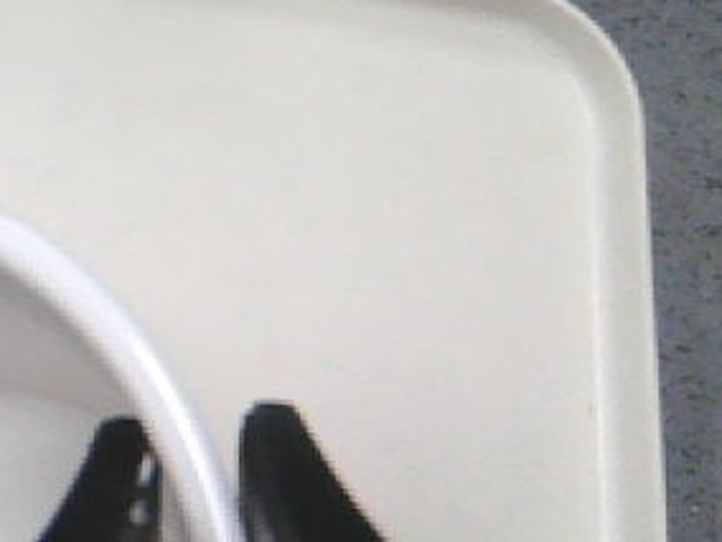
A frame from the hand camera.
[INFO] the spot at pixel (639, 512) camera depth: 0.307 m.
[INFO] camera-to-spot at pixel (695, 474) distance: 0.326 m.
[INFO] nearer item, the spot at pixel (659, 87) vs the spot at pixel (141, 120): The spot at pixel (141, 120).
